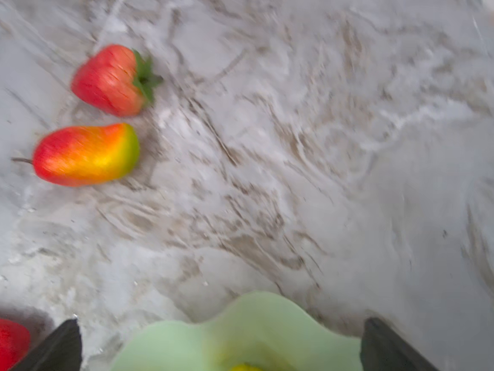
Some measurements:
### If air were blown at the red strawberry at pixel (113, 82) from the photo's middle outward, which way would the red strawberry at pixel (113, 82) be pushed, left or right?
left

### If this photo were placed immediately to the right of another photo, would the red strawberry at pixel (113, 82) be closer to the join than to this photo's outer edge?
yes

